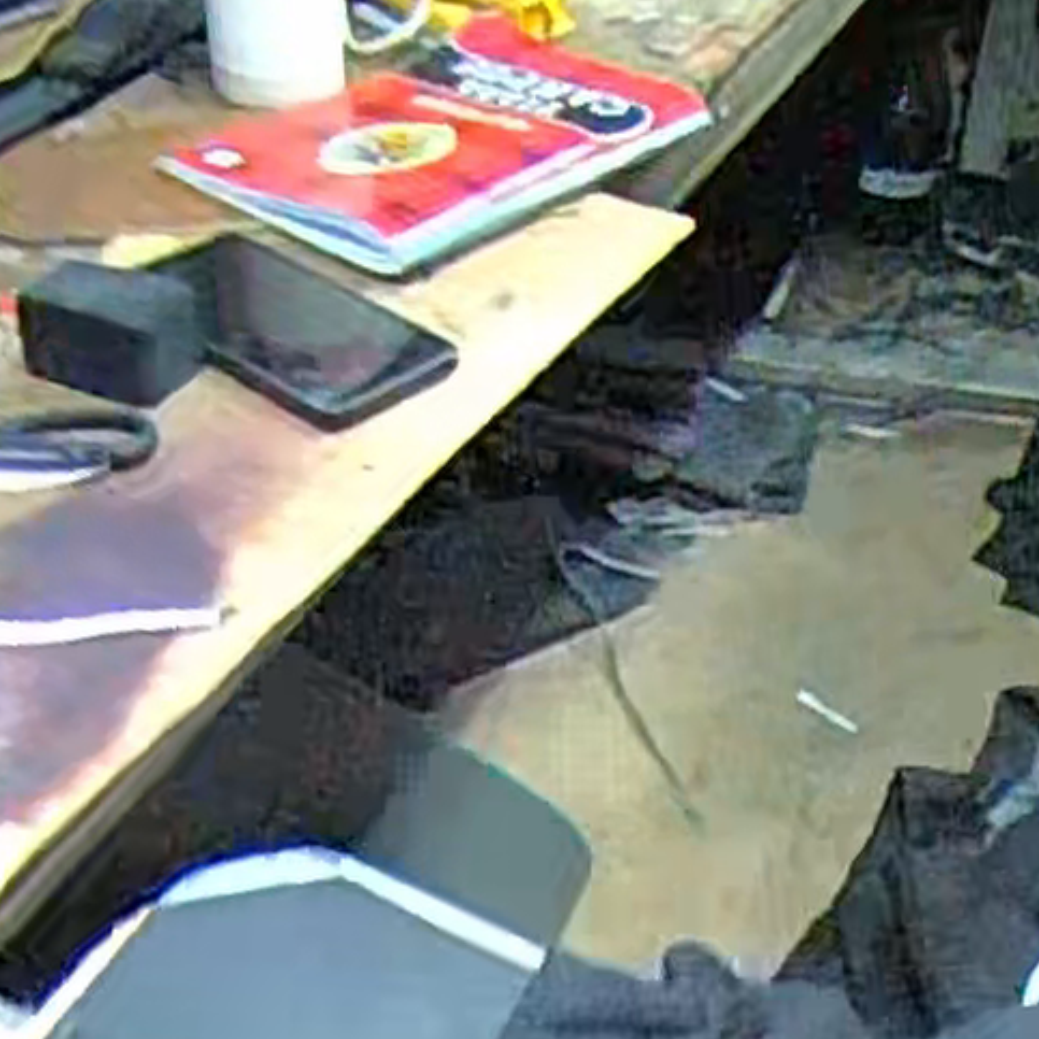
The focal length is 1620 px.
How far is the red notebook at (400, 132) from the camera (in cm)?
89.7
